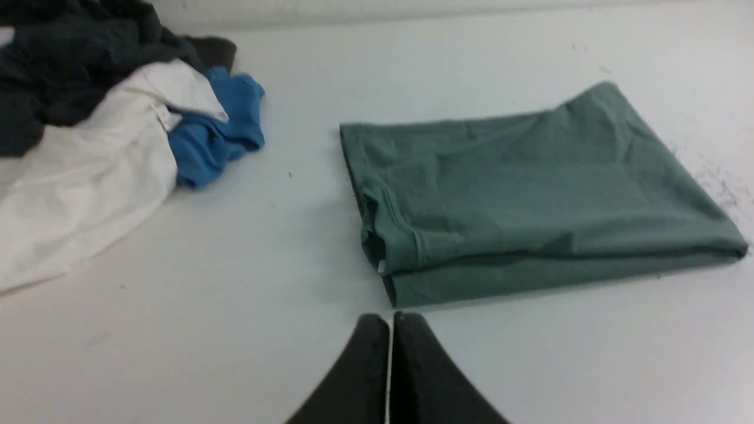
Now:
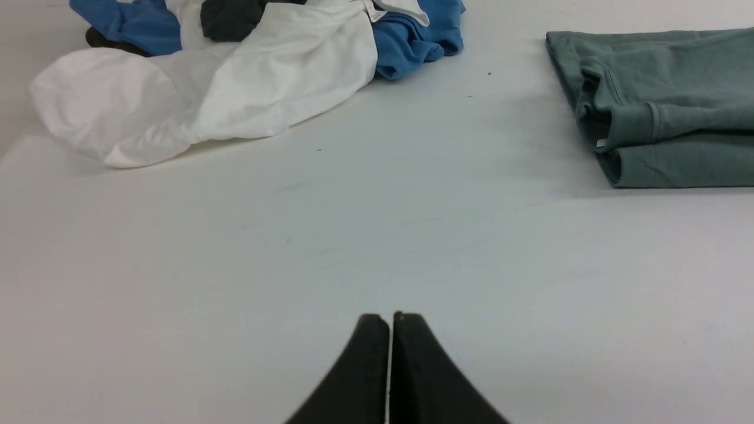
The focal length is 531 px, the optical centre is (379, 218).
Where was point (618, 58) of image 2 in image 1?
[395, 172]
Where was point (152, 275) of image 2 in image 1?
out of view
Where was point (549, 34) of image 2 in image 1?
[342, 128]
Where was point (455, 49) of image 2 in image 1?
[256, 146]
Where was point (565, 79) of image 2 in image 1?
[356, 186]
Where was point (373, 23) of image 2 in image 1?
[169, 131]
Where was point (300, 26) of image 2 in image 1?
[87, 150]
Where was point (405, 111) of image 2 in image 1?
[209, 227]
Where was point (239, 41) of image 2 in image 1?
[21, 157]
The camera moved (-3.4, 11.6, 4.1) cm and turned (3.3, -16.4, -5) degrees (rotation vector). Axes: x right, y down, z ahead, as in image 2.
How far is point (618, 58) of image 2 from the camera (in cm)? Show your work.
In image 1: (395, 172)
Lens distortion: small
Corrected for the turn = (395, 172) rotated by (-3.3, 16.4, 5) degrees = (555, 210)
Shift in y = 210 - 58 = 152 px
Pixels from centre = 210 - 218 = -8 px
Depth = (focal length * move down - pixels from centre * move ahead) / shift = (531 * 11.6 - (-8) * 4.1) / 152 = (6159.6 - (-32.8)) / 152 = 6192.4 / 152 = 40.7 cm
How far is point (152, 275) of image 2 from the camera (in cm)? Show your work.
In image 1: out of view, so can't triangulate
Estimated depth ~ 31.5 cm
